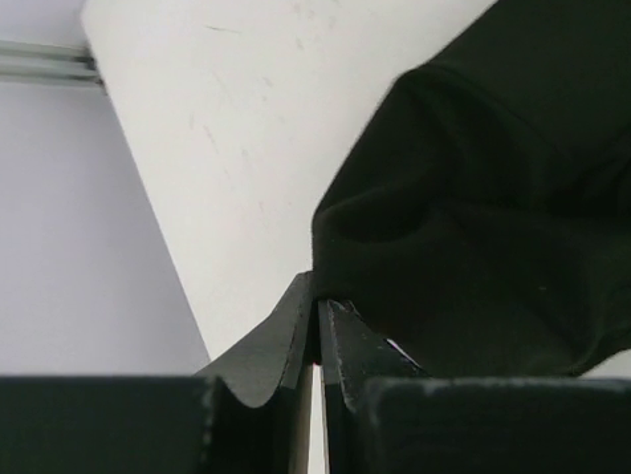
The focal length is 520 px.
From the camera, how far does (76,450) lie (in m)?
0.032

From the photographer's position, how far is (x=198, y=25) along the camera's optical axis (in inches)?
15.60

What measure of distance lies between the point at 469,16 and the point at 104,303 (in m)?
0.406

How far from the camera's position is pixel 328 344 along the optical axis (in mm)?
95

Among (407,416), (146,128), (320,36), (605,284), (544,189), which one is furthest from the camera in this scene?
(146,128)

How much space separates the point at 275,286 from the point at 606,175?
23.0 cm

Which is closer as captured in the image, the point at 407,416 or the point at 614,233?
the point at 407,416

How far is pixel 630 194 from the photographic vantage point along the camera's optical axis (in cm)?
19.4

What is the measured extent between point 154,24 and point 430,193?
13.10 inches

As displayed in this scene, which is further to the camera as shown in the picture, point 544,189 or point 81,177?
point 81,177

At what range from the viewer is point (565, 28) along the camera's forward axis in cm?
19.9

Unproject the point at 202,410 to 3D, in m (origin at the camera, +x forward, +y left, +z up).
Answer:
(0.033, 0.007, -0.011)

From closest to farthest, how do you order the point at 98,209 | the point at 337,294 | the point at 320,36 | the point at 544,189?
the point at 337,294
the point at 544,189
the point at 320,36
the point at 98,209

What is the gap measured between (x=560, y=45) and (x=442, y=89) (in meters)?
0.048

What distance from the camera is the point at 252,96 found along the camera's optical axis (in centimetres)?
36.0

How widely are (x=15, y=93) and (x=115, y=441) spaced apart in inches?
24.03

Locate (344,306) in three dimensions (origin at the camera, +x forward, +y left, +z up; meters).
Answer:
(0.117, -0.006, -0.015)

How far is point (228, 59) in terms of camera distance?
375mm

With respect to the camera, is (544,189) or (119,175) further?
(119,175)

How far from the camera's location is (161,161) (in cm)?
46.1

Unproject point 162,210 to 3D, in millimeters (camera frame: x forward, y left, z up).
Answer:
(470, 138, 24)

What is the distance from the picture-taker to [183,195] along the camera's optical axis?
17.36 inches

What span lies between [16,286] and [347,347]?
17.74 inches
